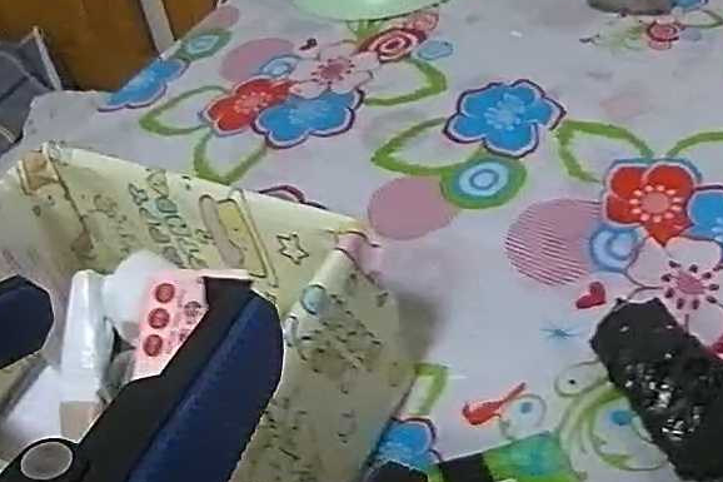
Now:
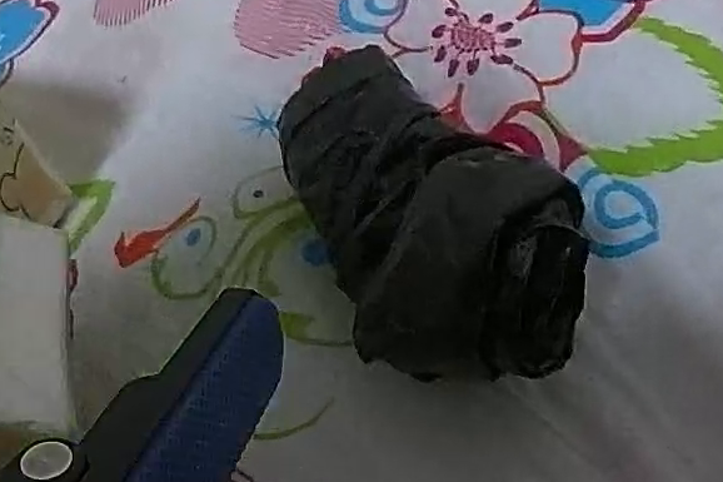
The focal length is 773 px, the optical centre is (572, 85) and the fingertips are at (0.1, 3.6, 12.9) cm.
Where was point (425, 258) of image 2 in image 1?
out of view
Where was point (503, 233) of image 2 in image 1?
out of view
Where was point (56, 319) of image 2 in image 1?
[430, 457]
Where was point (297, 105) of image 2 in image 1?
[607, 333]
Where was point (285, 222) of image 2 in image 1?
[598, 399]
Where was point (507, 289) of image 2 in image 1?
out of view
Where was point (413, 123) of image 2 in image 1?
[695, 350]
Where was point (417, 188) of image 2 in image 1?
[718, 391]
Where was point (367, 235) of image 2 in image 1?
[680, 414]
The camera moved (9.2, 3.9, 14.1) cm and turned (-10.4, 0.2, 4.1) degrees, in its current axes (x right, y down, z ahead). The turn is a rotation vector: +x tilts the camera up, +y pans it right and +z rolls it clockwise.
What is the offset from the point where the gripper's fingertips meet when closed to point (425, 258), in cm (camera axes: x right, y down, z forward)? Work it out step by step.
In image 1: out of view, so can't triangulate
Estimated depth ≈ 13.8 cm
Right of the camera = (x - centre x) × depth / focal length = (425 - 572) × 13.8 / 773 = -2.6 cm
Down from the camera = (y - centre y) × depth / focal length = (258 - 85) × 13.8 / 773 = 3.1 cm
From the fingertips = (right, down, depth) - fingertips = (-2.6, 3.1, 13.8) - (0.1, 3.6, 12.9) = (-2.7, -0.5, 0.9) cm
Between the fingers? maybe
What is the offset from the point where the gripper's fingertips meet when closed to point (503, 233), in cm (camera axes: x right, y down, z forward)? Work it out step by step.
In image 1: out of view, so can't triangulate
Estimated depth ≈ 13.2 cm
Right of the camera = (x - centre x) × depth / focal length = (503 - 572) × 13.2 / 773 = -1.2 cm
Down from the camera = (y - centre y) × depth / focal length = (233 - 85) × 13.2 / 773 = 2.5 cm
From the fingertips = (right, down, depth) - fingertips = (-1.2, 2.5, 13.2) - (0.1, 3.6, 12.9) = (-1.3, -1.1, 0.3) cm
Between the fingers? maybe
